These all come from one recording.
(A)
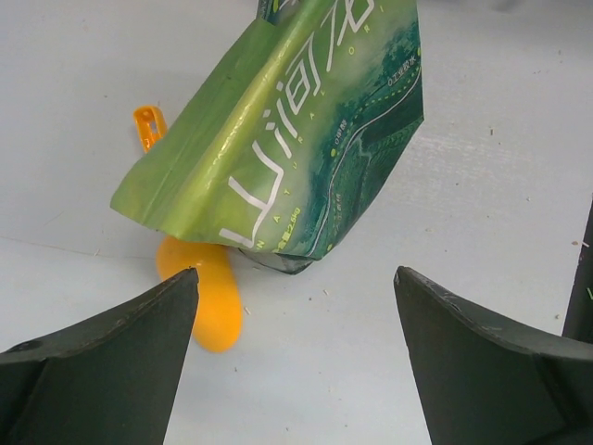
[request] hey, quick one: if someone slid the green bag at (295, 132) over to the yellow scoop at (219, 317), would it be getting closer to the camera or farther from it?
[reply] Farther
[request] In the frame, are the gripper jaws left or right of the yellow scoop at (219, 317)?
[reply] Right
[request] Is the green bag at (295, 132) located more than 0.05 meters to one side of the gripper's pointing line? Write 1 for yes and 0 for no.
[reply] 0
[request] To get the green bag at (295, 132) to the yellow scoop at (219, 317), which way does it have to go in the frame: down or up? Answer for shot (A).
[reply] Down
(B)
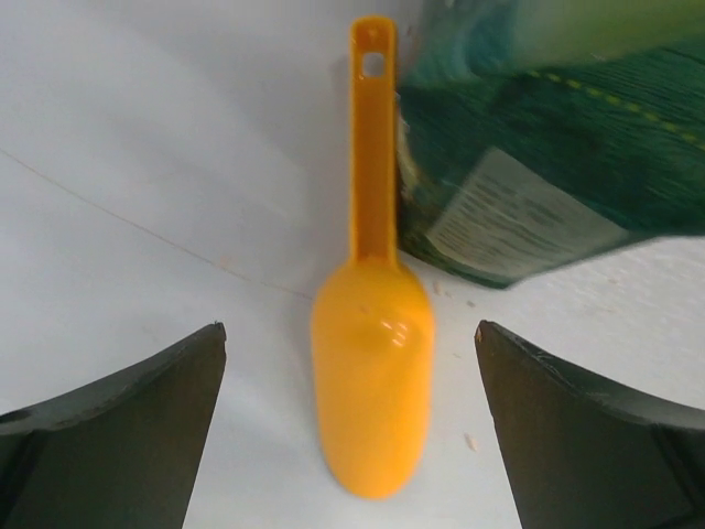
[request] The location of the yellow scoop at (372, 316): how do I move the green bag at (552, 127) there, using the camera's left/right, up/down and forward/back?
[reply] Left: 0.042 meters, then down: 0.057 meters, then forward: 0.080 meters
